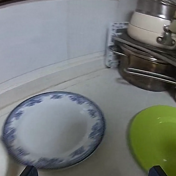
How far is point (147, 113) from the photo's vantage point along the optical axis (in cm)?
33.5

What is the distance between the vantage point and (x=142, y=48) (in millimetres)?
401

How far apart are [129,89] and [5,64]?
34.0 cm

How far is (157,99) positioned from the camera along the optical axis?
412 millimetres

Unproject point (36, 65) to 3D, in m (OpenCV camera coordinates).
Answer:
(-0.137, -0.064, 0.404)

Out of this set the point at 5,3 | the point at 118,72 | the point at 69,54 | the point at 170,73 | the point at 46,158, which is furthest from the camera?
the point at 118,72

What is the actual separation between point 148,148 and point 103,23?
0.386 metres

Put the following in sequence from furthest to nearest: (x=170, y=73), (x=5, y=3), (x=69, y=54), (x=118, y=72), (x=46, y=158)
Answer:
1. (x=118, y=72)
2. (x=69, y=54)
3. (x=170, y=73)
4. (x=5, y=3)
5. (x=46, y=158)

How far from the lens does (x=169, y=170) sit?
22.7 centimetres

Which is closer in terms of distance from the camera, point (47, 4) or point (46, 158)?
point (46, 158)

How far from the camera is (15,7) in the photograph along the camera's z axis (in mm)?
297

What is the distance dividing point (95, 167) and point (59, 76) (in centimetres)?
28.7

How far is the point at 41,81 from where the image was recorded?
421 mm

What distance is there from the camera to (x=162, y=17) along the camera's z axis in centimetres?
35.8

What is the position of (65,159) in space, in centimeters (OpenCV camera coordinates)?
(-4.0, 12.2, 24.6)

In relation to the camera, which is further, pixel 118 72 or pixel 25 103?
pixel 118 72

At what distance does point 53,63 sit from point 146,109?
277mm

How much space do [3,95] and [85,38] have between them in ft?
0.922

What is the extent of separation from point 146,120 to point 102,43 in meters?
0.298

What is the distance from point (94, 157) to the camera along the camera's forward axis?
257mm

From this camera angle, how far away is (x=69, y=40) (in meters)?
0.433

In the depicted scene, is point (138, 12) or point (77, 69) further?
point (77, 69)

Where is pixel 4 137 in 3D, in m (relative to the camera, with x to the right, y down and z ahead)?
(-0.173, 0.092, 0.274)
